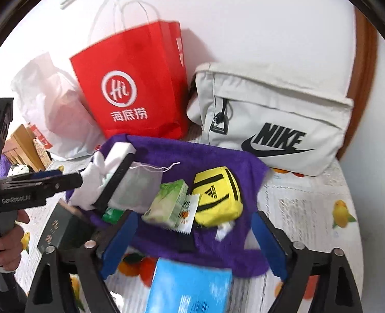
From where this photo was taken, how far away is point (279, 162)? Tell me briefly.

Roughly 26.9 centimeters.

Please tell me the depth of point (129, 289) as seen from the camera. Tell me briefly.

Somewhere near 16.1 centimeters.

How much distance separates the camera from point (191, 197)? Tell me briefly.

It's 23.9 centimeters away.

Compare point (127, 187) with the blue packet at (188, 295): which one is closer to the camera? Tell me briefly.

The blue packet at (188, 295), by the look of it.

